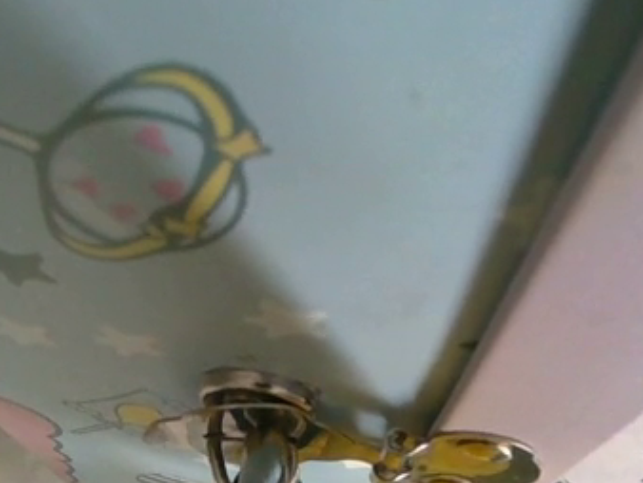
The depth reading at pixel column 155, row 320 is 7.7 centimetres.
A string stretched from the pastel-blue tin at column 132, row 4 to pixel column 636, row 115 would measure 3.2 centimetres.
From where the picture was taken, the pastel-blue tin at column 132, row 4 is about 4.7 centimetres away.
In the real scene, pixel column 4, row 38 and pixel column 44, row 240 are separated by 2.3 centimetres, point to point.
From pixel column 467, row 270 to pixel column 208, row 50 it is 2.9 centimetres.
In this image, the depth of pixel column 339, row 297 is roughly 6.9 centimetres.
